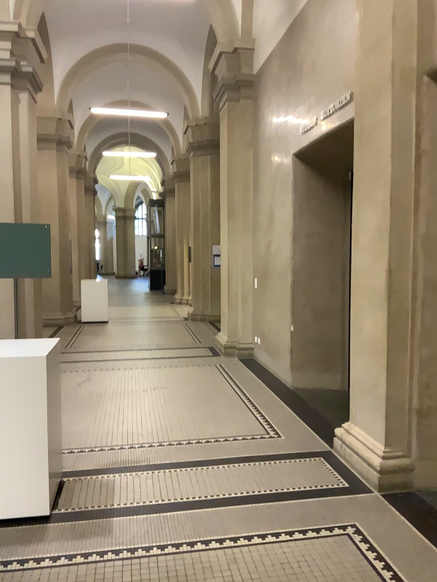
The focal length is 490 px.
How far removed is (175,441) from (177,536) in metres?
1.38

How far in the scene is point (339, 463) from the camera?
3635 millimetres

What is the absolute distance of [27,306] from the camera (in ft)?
12.0

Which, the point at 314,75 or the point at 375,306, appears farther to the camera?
the point at 314,75

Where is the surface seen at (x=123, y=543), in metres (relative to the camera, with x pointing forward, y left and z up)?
(2.67, 0.52, -1.42)

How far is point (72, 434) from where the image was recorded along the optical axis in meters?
4.23

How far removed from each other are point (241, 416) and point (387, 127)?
287 cm

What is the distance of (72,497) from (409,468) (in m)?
2.25

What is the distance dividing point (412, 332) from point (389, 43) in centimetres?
193

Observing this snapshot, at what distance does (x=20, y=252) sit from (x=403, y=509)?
314 centimetres

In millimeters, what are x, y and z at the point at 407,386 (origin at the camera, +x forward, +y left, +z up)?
(3312, -1295, -696)

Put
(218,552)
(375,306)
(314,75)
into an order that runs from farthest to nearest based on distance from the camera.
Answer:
(314,75), (375,306), (218,552)

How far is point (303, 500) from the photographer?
311cm

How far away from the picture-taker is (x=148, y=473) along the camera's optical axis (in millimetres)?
3516

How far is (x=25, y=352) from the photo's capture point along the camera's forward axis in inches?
116

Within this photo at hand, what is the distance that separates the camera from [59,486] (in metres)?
3.32

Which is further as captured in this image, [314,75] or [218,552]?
[314,75]

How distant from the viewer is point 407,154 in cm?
323

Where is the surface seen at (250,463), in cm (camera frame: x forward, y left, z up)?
(367, -25, -135)

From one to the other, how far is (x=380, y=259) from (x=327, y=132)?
1718 mm

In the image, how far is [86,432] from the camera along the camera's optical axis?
4281 millimetres

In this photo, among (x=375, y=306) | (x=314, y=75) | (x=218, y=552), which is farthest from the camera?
(x=314, y=75)

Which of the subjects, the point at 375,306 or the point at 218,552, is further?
the point at 375,306
